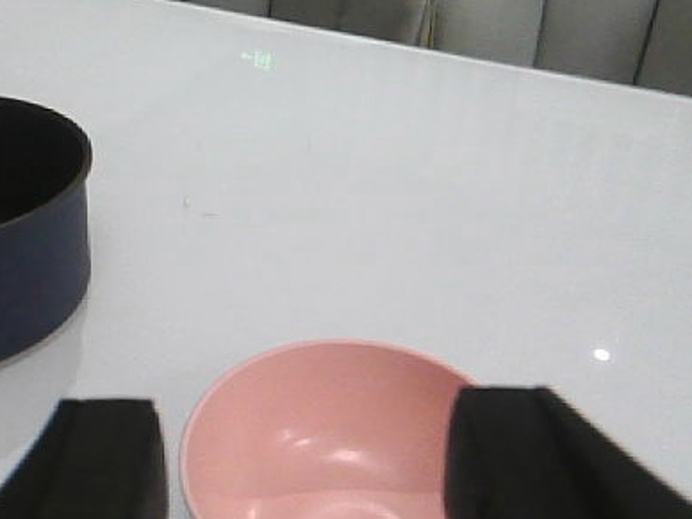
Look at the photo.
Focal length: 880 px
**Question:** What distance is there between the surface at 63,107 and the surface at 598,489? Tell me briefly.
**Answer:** Somewhere around 27.2 inches.

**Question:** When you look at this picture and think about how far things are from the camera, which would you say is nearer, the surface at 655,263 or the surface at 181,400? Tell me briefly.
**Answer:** The surface at 181,400 is in front.

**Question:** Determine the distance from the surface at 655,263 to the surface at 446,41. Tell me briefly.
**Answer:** Around 21.9 inches, point to point.

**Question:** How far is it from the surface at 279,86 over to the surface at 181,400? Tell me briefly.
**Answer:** Roughly 16.5 inches in a straight line.

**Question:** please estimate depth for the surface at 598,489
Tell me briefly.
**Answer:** Close to 3.6 inches.

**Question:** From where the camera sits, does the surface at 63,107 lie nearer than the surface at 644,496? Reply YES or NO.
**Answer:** NO

